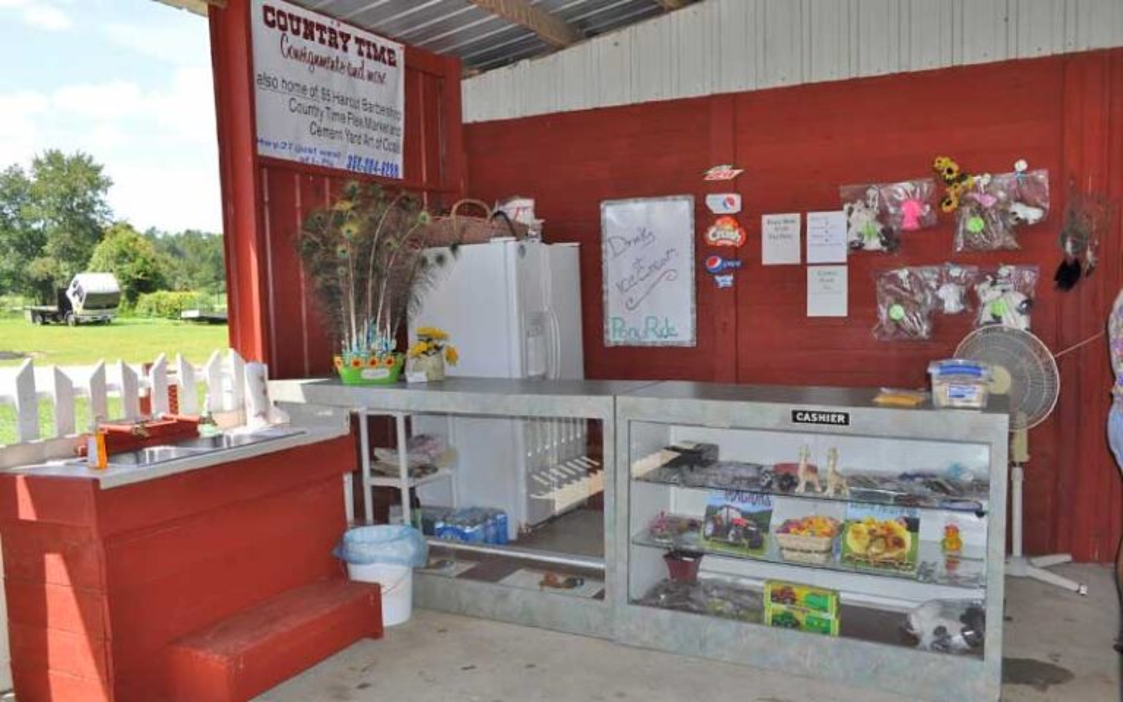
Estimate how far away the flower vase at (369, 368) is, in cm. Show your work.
Opposite edges: (335, 370), (403, 368)
True span ≈ 34.8 cm
Span in pixels = √((403 − 335)² + (370 − 368)²) = 68 px
Focal length ≈ 870 px
Distance = focal length × true span ÷ span in pixels = 870 × 34.8 ÷ 68 = 445.2 cm
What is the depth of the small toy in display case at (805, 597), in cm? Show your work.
Opposite edges: (763, 593), (839, 600)
True span ≈ 31.6 cm
Span in pixels = √((839 − 763)² + (600 − 593)²) = 76 px
Distance = focal length × true span ÷ span in pixels = 870 × 31.6 ÷ 76 = 361.7 cm
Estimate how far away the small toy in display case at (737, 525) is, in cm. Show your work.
Opposite edges: (702, 522), (771, 522)
True span ≈ 29.9 cm
Span in pixels = 771 − 702 = 69 px
Distance = focal length × true span ÷ span in pixels = 870 × 29.9 ÷ 69 = 377.0 cm
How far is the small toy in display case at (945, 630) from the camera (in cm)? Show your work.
Opposite edges: (905, 625), (984, 625)
True span ≈ 31.2 cm
Span in pixels = 984 − 905 = 79 px
Distance = focal length × true span ÷ span in pixels = 870 × 31.2 ÷ 79 = 343.6 cm
